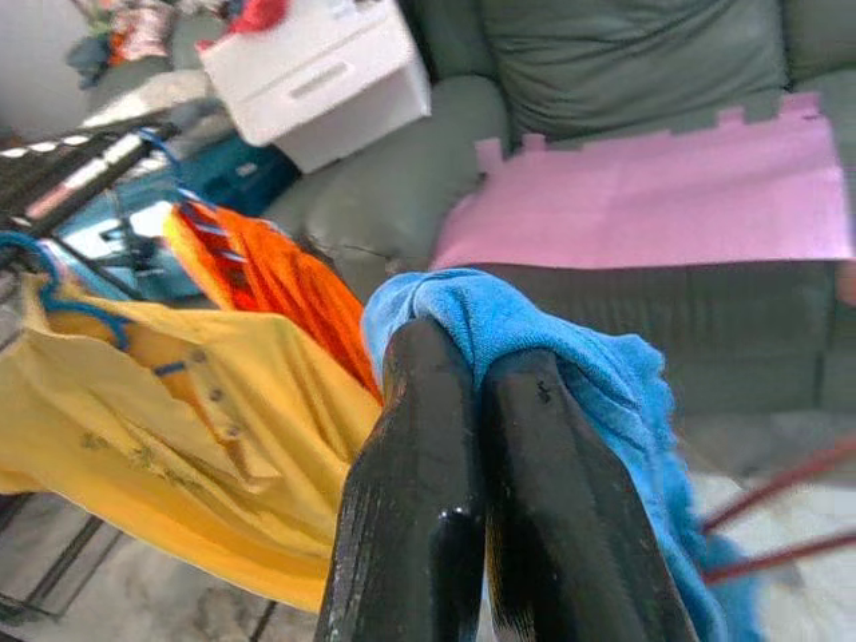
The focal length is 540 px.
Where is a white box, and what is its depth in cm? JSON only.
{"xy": [323, 68], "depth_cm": 93.9}
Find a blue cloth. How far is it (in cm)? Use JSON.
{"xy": [535, 336], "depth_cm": 8.7}
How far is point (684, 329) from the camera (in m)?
0.712
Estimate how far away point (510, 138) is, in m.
1.112
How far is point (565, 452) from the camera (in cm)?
6.3
